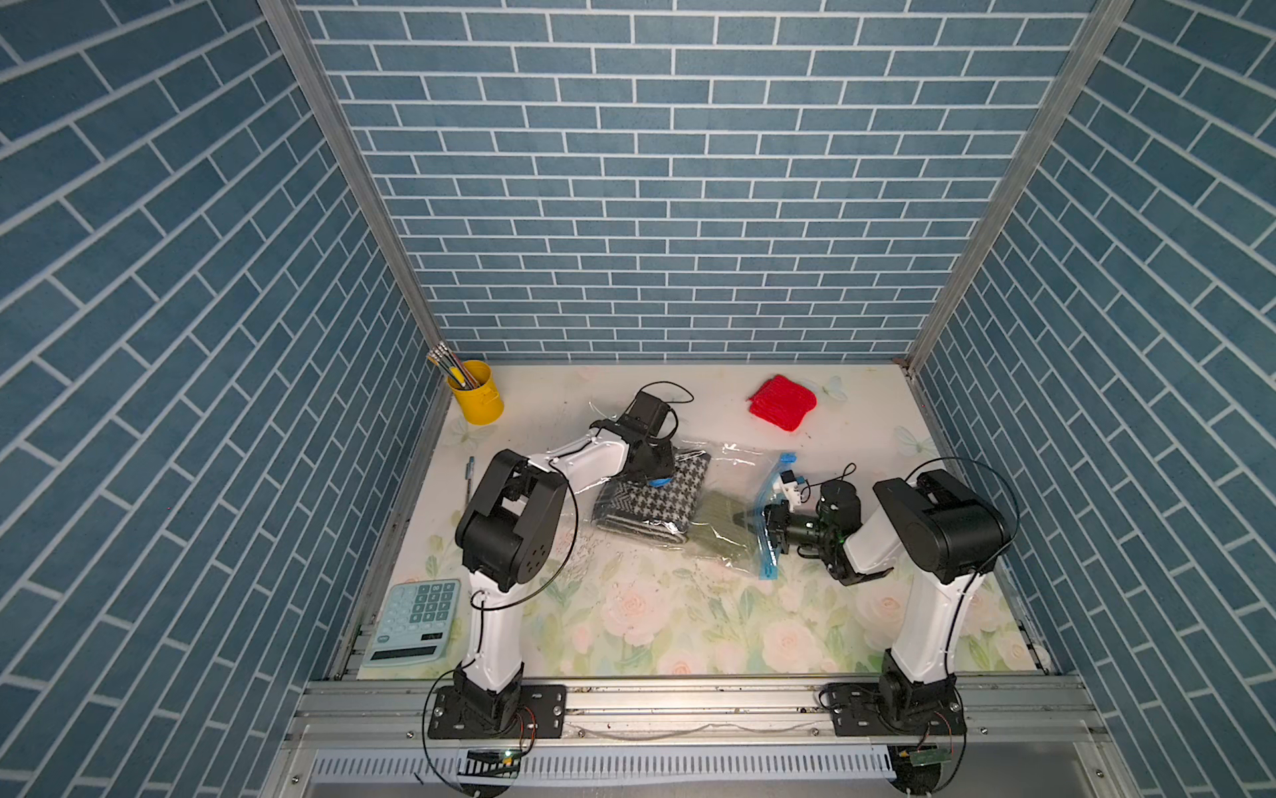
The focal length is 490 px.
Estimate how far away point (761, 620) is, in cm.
84.2
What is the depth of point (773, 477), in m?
0.942
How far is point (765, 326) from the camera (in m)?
1.186
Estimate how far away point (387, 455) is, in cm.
100.0
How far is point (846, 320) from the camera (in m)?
1.167
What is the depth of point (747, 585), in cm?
87.8
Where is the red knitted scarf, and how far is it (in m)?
(781, 401), 1.102 m
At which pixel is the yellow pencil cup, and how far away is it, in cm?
(482, 405), 105.7 cm
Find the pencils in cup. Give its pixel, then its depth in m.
(442, 356), 1.018 m
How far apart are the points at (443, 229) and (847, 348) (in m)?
0.972
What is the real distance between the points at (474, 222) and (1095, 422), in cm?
113.3
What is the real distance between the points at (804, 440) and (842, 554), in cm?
35.9
